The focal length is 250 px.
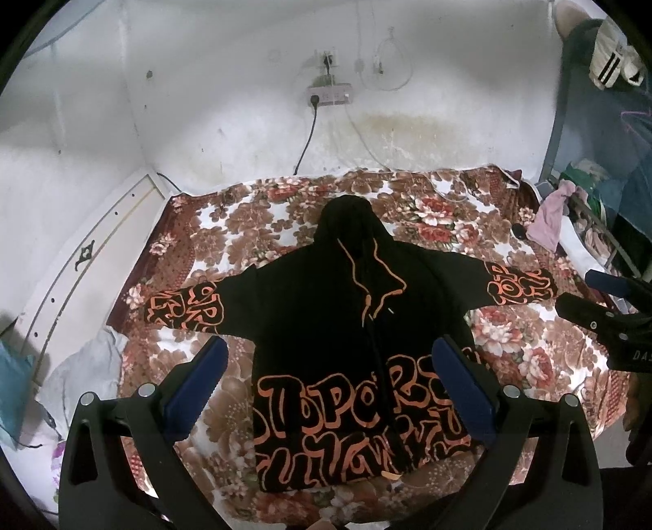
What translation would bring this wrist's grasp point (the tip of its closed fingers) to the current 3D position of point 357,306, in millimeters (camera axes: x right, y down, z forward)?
(76, 64, 548)

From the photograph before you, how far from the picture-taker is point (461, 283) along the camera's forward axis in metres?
0.700

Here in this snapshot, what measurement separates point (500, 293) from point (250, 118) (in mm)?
1184

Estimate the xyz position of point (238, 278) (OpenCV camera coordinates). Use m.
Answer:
(-0.293, 0.026, 0.766)

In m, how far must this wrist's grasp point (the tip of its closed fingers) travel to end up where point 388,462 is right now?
0.426

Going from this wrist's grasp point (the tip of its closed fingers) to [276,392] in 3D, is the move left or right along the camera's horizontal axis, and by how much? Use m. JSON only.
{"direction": "left", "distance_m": 0.119}

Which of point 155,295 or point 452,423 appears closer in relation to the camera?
point 452,423

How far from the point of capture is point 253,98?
2.773 feet

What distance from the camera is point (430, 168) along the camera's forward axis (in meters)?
1.075

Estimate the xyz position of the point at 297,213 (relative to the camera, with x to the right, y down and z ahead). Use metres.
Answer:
(-0.132, -0.233, 0.999)

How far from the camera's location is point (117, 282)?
0.752 meters

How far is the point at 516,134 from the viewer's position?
862 mm

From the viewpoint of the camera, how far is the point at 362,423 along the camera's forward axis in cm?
45.8

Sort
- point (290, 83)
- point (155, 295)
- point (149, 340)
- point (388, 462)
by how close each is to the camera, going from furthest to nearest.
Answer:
point (290, 83) → point (155, 295) → point (149, 340) → point (388, 462)

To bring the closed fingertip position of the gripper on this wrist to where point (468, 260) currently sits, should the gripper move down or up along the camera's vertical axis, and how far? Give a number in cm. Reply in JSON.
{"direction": "up", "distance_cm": 6.9}

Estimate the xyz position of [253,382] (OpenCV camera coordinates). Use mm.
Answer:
(-175, 255, 512)

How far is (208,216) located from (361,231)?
0.678 m

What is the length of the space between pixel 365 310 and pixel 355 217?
403 millimetres

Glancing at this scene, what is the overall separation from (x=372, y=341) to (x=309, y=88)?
37.10 inches

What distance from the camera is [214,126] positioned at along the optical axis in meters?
0.923

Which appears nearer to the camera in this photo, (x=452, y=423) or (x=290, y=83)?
(x=452, y=423)

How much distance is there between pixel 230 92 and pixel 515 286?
1.340 metres

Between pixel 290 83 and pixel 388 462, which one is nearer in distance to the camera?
pixel 388 462

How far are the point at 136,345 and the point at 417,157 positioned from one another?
1353 millimetres

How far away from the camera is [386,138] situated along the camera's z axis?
0.985 m

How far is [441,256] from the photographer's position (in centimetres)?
78.4

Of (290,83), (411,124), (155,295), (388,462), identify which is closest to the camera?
(388,462)
